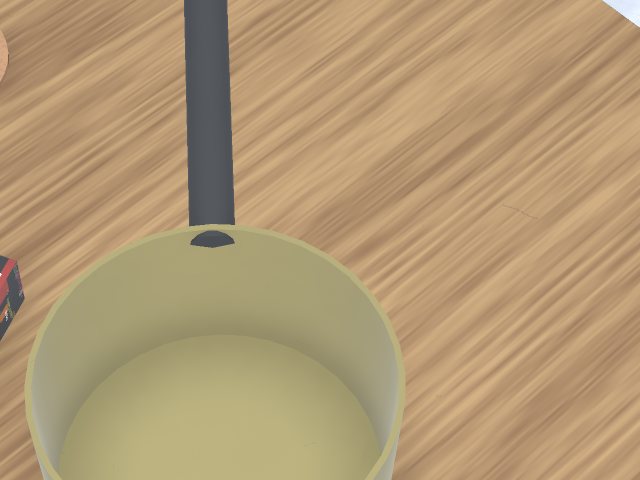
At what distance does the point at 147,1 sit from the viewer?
3.455 ft

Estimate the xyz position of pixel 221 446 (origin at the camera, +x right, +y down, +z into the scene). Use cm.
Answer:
(-4.9, 10.2, 88.3)

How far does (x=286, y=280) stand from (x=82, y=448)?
131 mm

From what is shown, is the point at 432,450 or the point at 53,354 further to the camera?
the point at 432,450

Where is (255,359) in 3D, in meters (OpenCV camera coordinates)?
(-0.033, 0.061, 0.912)

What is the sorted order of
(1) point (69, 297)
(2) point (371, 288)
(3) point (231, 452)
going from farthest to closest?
(2) point (371, 288), (3) point (231, 452), (1) point (69, 297)

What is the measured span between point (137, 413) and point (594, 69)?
13.36 inches

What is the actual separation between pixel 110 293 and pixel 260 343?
97 mm

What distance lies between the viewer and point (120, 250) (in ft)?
2.751

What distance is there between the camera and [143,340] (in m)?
0.904

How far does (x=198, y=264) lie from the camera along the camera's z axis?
2.847 feet

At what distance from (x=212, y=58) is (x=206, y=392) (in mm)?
167

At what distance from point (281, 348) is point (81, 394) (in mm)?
105

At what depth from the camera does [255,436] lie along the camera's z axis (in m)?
0.887

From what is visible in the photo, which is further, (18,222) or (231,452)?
(18,222)

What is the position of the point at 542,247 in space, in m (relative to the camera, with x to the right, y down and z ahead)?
(0.119, 0.004, 0.960)

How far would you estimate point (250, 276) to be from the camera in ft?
2.873

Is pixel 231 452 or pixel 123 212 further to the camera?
pixel 123 212

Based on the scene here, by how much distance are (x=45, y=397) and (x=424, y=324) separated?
209 millimetres

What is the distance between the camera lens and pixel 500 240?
962 mm

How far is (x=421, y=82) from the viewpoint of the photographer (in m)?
1.023

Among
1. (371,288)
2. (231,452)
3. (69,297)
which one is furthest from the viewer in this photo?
(371,288)

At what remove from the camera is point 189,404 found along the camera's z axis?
89.6cm
